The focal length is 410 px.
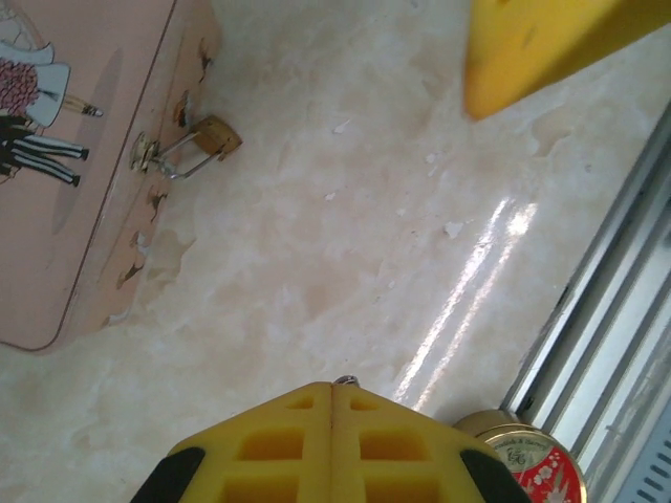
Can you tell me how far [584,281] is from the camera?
32.2 cm

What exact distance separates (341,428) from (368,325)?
243 mm

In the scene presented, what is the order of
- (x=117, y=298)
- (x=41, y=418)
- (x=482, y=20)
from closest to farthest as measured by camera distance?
(x=482, y=20) < (x=117, y=298) < (x=41, y=418)

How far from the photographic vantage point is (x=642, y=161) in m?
0.326

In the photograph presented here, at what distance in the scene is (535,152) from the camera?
32.1 cm

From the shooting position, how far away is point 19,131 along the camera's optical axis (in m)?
0.217

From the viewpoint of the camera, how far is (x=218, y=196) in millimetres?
306

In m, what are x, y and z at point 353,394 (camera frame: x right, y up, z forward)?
(0.005, -0.029, 0.084)

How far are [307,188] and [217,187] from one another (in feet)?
0.220

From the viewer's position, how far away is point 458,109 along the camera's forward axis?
1.042ft

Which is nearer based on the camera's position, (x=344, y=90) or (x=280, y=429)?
(x=280, y=429)

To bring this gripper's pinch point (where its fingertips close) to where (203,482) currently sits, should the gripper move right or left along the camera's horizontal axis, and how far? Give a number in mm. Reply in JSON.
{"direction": "left", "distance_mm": 18}

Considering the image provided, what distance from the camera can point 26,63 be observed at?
0.712 feet

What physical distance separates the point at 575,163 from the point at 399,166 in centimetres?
14.0

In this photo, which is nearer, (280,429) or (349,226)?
(280,429)

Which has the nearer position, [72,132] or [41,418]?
[72,132]

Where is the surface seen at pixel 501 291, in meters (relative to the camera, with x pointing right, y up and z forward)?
(0.134, -0.029, 0.318)

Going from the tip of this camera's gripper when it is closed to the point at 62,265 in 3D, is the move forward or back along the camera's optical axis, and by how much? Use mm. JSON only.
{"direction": "forward", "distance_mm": 123}

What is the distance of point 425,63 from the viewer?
317 millimetres

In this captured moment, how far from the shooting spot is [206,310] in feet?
1.000

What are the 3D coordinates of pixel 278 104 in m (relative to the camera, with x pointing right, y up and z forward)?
(-0.038, 0.113, 0.310)

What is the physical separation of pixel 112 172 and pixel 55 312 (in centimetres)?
8.0

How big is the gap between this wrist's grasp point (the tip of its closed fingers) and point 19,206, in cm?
21.4

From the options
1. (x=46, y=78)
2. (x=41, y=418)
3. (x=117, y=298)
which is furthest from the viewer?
(x=41, y=418)

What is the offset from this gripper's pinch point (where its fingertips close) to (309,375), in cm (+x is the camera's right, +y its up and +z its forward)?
(-1.5, -5.6, 21.5)

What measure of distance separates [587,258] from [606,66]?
154mm

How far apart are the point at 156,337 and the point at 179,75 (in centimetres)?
18.2
